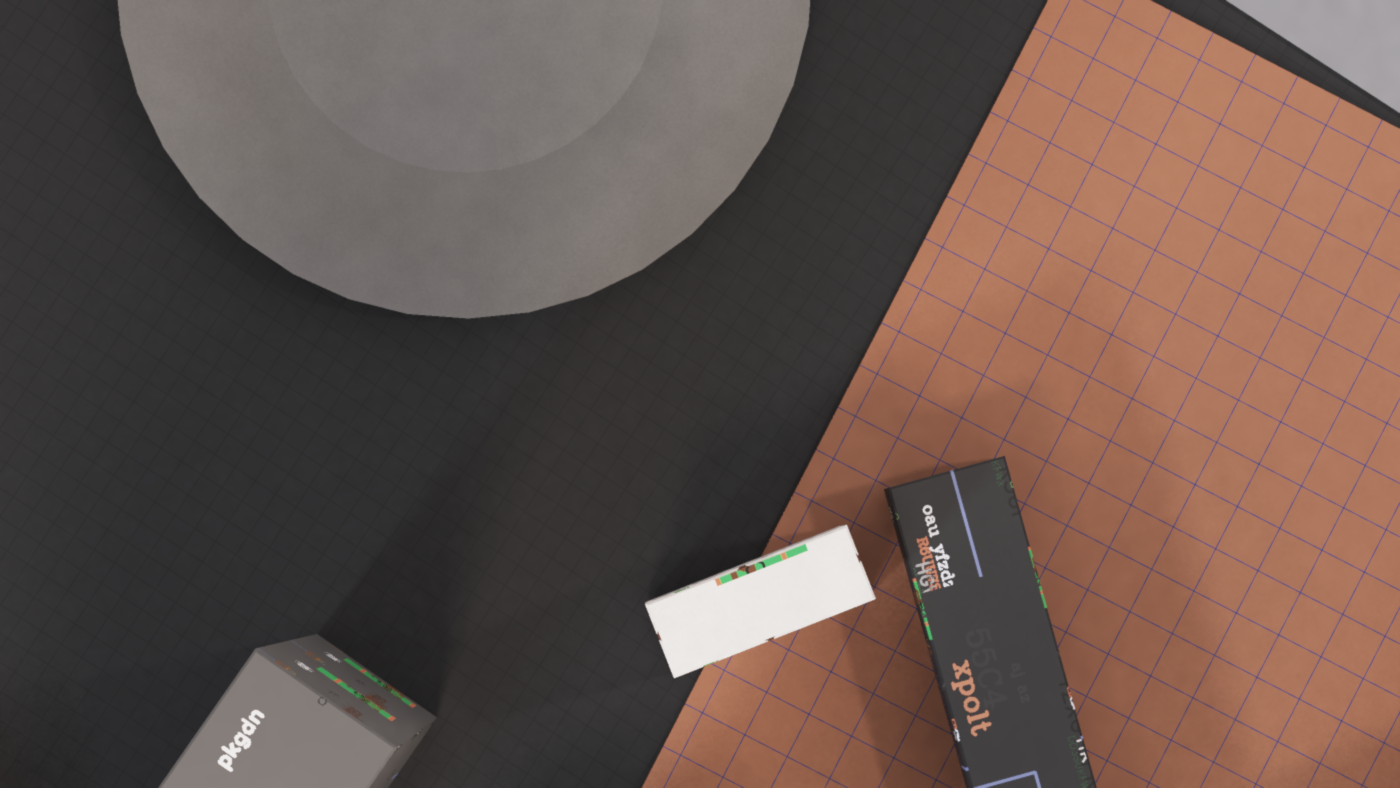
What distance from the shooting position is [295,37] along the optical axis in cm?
188.5

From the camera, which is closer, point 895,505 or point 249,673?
point 249,673

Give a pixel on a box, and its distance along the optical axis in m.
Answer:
[760, 600], 1.809 m

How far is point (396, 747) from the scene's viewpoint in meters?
1.592

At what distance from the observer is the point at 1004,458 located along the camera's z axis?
6.063 ft

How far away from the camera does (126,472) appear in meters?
1.884

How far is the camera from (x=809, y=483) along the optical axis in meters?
1.884

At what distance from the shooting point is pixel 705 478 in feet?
6.188

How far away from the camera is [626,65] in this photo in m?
1.886

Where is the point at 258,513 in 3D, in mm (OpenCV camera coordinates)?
(-156, 42, 1884)

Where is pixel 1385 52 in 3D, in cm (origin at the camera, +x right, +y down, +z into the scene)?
(33.7, -16.8, 262.5)

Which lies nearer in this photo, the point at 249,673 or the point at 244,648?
the point at 249,673

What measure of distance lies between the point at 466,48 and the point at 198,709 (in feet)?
0.826

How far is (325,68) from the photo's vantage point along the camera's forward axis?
1885mm

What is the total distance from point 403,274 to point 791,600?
0.614 feet

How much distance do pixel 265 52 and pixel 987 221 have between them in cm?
26.2

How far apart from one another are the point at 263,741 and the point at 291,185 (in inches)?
13.23
